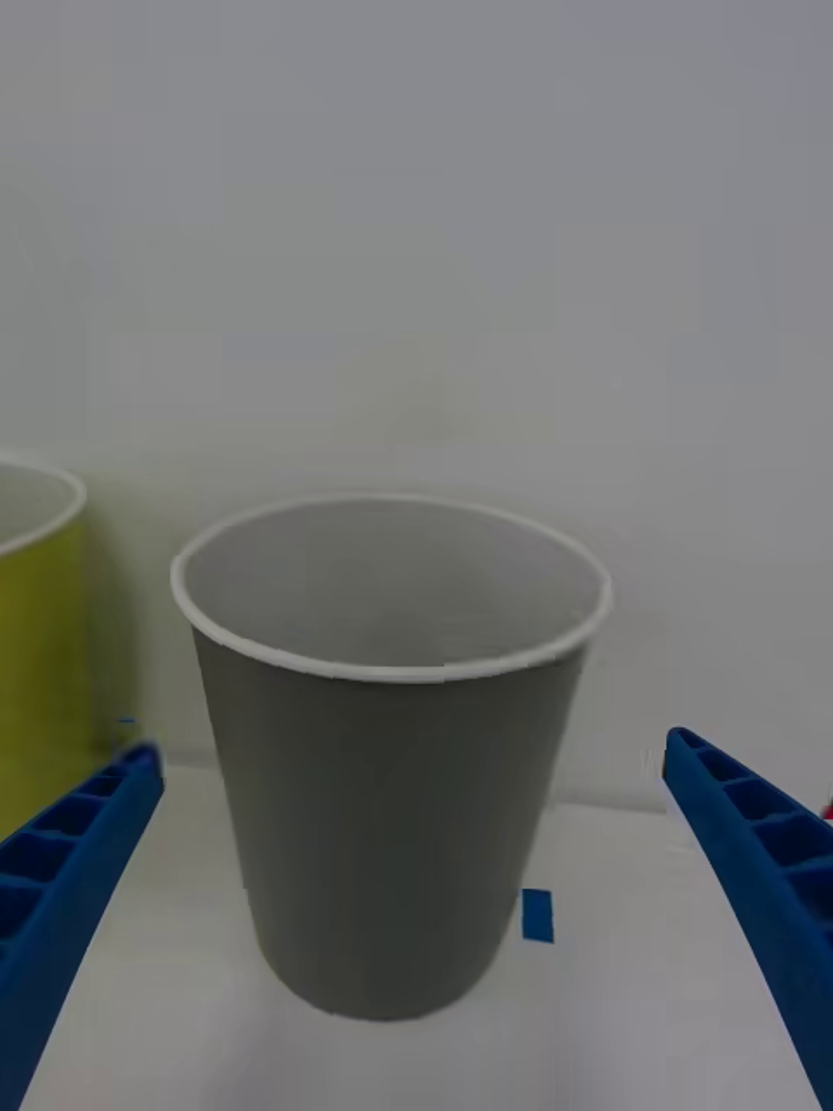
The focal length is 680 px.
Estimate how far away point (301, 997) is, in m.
0.360
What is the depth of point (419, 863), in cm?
29.6
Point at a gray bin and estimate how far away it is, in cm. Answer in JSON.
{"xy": [389, 815], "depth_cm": 27.8}
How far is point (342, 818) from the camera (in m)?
0.281
